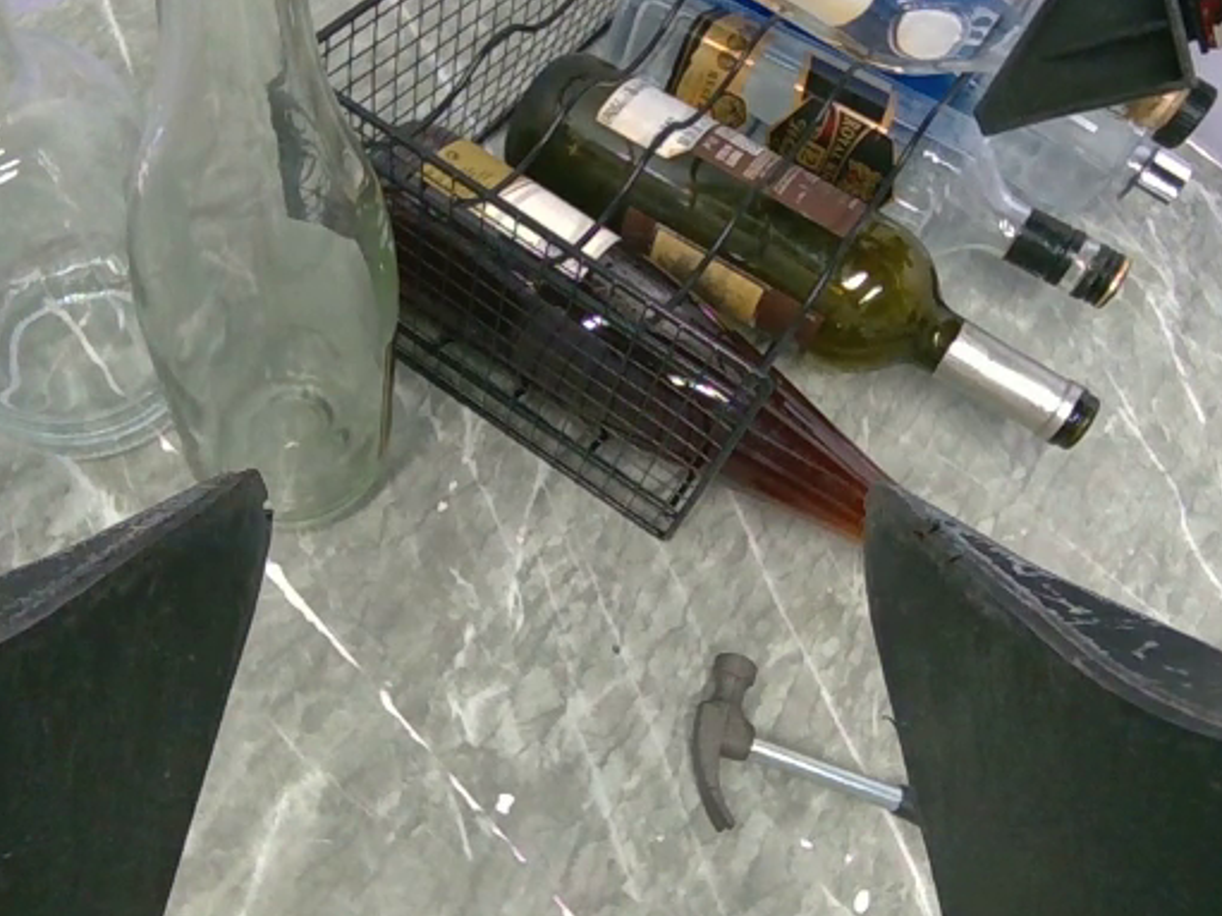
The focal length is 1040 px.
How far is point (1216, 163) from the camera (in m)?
0.657
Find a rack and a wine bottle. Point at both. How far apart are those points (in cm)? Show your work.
Rack: at (603, 374), depth ≈ 42.2 cm
Wine bottle: at (709, 190), depth ≈ 45.6 cm
Gap in the image plane ≈ 9.4 cm
Depth gap = 45.6 - 42.2 = 3.4 cm
Total distance = √(gap in the image plane² + depth gap²) = √(9.4² + 3.4²) = 10.0 cm
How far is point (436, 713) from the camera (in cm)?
39.8
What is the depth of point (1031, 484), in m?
0.506
